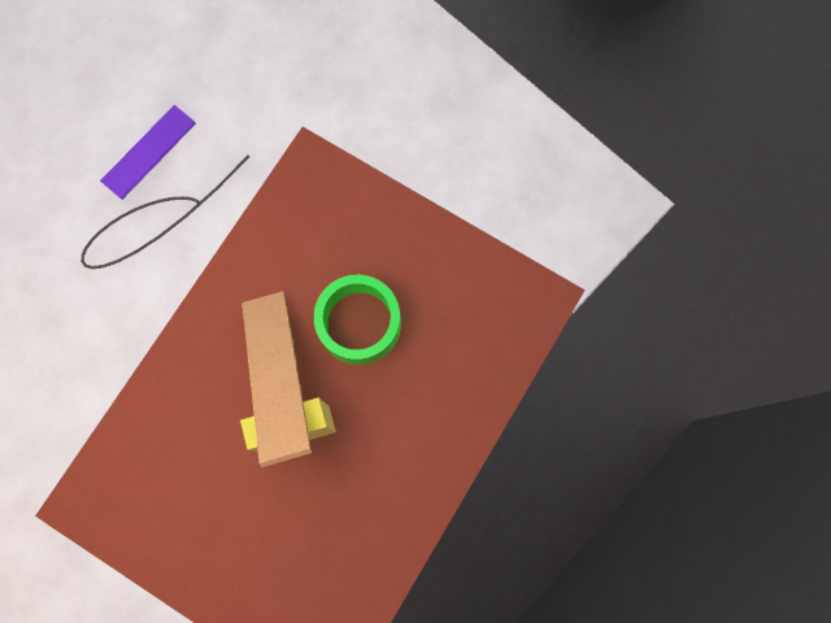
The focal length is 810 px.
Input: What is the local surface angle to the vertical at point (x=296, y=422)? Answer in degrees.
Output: ~55 degrees
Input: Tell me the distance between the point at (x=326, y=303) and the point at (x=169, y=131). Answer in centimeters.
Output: ~30.4 centimetres
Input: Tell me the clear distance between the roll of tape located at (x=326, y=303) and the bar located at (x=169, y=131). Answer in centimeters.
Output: ~27.3 centimetres
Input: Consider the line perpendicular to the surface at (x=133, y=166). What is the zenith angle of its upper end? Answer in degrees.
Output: ~0 degrees
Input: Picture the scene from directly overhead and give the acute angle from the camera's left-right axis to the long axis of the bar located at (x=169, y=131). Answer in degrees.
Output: ~50 degrees
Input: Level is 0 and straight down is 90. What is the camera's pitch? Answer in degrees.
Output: ~78 degrees
